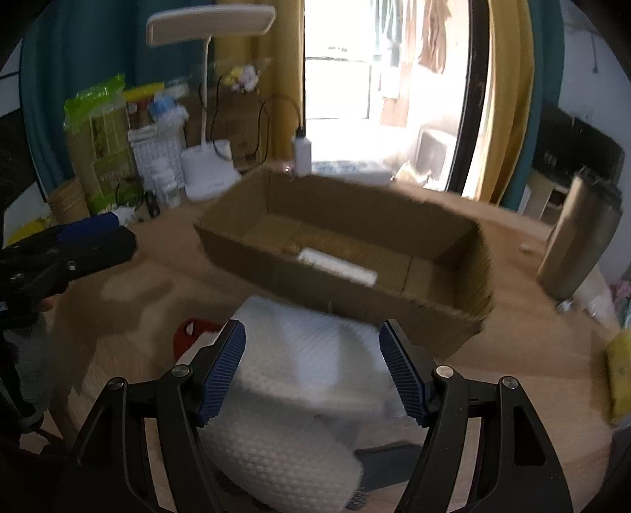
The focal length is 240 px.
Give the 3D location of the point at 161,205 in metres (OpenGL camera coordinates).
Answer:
(-0.266, 0.092, -0.365)

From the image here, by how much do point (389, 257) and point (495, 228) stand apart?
22.6 cm

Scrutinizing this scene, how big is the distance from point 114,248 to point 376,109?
1.741 meters

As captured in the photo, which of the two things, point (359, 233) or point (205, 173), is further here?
point (205, 173)

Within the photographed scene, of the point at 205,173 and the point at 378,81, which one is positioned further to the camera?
the point at 378,81

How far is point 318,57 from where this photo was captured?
1217 mm

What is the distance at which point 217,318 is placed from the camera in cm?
20.8

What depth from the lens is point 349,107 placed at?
1461mm

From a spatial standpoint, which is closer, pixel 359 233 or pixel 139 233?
pixel 359 233

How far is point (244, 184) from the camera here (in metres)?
0.265

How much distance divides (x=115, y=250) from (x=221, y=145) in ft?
1.170

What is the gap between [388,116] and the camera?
1.404 meters

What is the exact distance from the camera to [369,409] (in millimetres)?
108

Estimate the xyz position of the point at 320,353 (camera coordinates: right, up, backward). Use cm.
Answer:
(0.5, -5.8, -13.9)

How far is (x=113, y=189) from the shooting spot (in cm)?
33.4

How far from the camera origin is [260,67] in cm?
38.1

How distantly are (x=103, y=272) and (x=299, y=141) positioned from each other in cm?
34.7

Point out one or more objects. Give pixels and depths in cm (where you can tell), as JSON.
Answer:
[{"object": "white quilted cloth", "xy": [300, 355], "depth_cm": 13.5}, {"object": "red toy", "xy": [191, 336]}]
